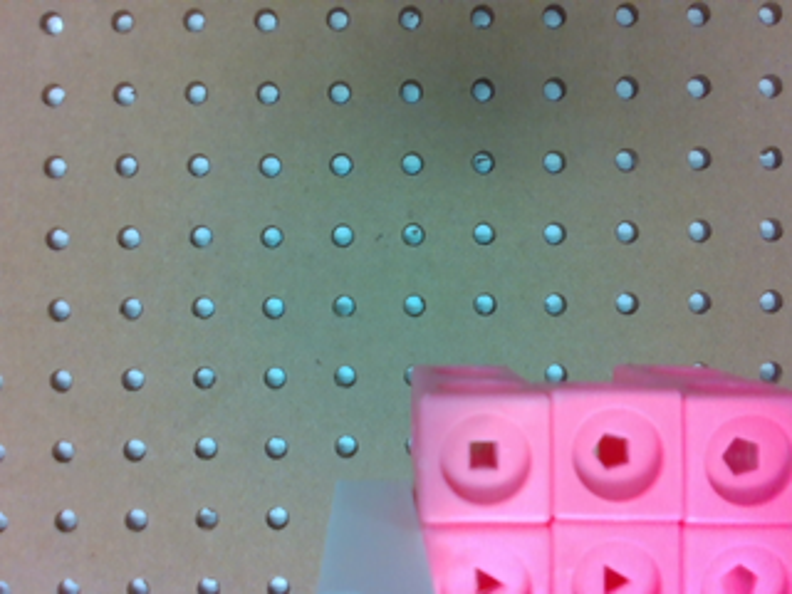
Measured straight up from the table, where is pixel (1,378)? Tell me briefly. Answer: Pixel (1,378) is 0.0 in above the table.
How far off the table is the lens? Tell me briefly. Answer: The lens's height over the table is 10.7 in.
